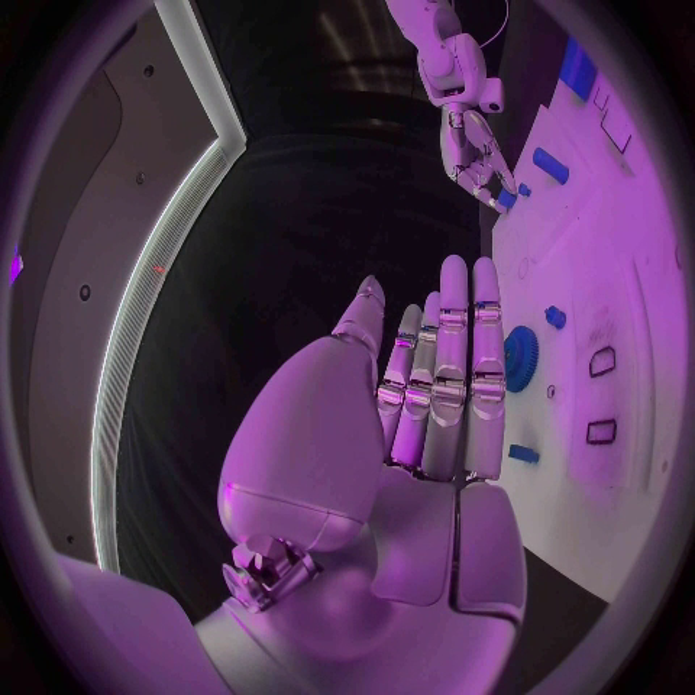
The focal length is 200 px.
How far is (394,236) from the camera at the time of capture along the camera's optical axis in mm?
698

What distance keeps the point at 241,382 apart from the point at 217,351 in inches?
6.67

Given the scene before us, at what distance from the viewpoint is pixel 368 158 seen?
80.9cm

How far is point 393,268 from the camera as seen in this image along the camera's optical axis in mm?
669

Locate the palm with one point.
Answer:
(435, 420)

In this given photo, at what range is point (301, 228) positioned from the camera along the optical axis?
2.485 ft

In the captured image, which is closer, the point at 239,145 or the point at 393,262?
the point at 393,262

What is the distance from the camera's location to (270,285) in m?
0.714

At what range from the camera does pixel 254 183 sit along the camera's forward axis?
89.8cm

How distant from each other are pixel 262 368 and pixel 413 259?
618mm

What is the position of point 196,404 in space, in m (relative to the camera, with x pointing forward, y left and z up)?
(0.649, 0.639, -0.188)

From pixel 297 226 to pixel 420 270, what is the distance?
0.522 m

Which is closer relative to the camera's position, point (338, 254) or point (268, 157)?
point (338, 254)

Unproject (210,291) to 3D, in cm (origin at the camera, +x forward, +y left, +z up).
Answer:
(75.7, 64.7, 20.6)

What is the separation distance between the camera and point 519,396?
0.549 ft

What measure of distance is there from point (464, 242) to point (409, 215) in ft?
0.780

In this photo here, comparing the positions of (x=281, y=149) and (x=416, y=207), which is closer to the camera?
(x=416, y=207)

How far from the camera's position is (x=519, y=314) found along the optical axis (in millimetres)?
196
